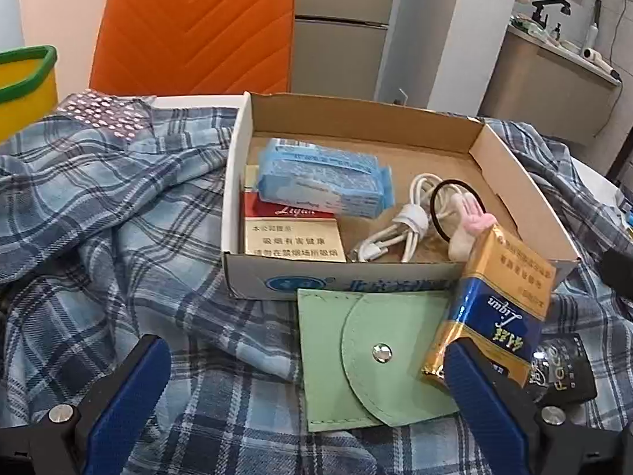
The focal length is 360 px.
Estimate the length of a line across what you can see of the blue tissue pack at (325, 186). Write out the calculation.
True span ≈ 4.0 cm
Edges: (321, 211), (332, 148)
Span in the image = √((332 - 321)² + (211 - 148)²) = 64 px
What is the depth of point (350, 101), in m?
0.301
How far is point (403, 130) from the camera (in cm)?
32.2
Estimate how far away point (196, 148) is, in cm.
29.4
